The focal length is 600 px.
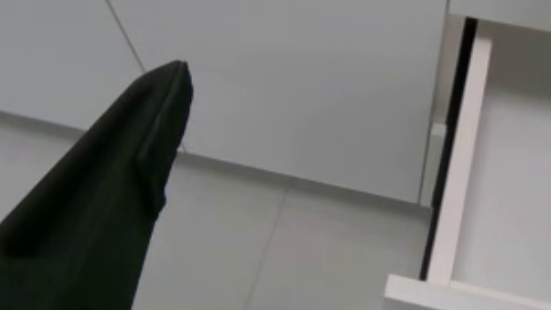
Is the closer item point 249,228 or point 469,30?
point 469,30

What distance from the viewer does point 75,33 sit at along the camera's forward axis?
808 mm

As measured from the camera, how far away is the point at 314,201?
3.436 ft

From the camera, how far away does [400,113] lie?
2.364ft

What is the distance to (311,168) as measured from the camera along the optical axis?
0.920 meters

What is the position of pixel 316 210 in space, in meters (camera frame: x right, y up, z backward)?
(0.072, -0.094, -1.038)

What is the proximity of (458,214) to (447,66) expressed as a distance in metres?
0.194

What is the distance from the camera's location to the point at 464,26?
0.582m

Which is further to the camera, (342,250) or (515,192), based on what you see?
(342,250)

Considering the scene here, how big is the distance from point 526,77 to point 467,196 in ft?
0.609

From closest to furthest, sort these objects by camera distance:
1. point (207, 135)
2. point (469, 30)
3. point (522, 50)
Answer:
point (469, 30) < point (522, 50) < point (207, 135)

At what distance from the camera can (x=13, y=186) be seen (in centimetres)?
114.4

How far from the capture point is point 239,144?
3.042 ft

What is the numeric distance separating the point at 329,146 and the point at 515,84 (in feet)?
0.892

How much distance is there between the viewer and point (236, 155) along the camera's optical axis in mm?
961

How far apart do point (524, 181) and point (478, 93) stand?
0.156 metres

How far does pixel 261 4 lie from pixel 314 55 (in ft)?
0.282

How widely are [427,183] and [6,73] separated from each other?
647 mm

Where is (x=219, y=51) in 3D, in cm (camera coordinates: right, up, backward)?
(-6.4, 12.5, -73.6)

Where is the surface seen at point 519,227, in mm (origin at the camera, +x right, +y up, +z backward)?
(260, -78, -618)

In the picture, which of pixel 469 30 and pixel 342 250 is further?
pixel 342 250

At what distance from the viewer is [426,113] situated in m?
0.703

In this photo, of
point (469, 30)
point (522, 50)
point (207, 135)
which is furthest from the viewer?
point (207, 135)
